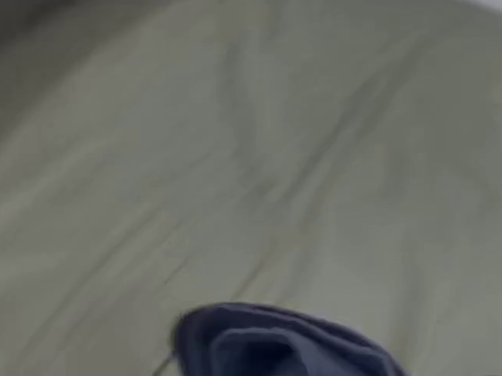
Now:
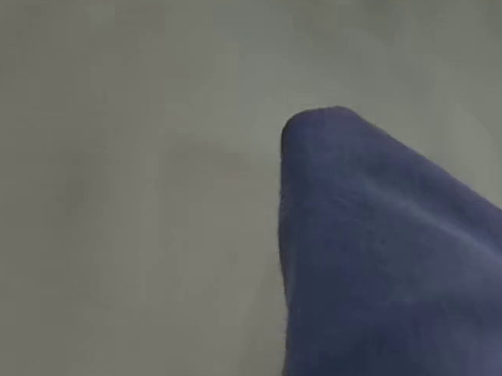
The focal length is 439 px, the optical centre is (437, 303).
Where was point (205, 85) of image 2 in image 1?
[180, 227]
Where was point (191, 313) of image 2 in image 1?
[144, 336]
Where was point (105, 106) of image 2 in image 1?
[127, 231]
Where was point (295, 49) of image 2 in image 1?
[234, 209]
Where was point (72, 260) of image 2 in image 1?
[95, 302]
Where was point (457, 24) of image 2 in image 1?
[348, 190]
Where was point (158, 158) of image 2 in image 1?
[148, 262]
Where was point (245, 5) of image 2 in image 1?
[212, 182]
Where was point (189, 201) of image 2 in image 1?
[158, 284]
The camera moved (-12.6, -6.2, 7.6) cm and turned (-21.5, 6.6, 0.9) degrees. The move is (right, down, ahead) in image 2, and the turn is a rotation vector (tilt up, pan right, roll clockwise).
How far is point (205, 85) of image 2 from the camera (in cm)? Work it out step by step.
Same point in image 1: (180, 227)
Lens distortion: too large to triangulate
Depth by eye ≈ 14.4 cm
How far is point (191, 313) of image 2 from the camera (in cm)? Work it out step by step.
Same point in image 1: (144, 336)
Lens distortion: too large to triangulate
Depth by eye ≈ 12.5 cm
